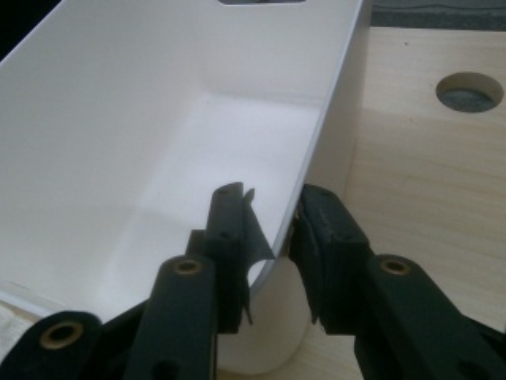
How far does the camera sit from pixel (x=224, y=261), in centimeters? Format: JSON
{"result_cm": 7.6}
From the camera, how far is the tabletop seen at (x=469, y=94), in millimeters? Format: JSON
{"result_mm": 308}
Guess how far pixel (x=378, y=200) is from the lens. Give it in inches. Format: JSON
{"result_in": 10.1}
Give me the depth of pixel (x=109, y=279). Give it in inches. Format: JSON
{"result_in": 9.9}
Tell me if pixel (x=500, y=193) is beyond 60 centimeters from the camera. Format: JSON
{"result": false}
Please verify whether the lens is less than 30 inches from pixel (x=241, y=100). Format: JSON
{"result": true}
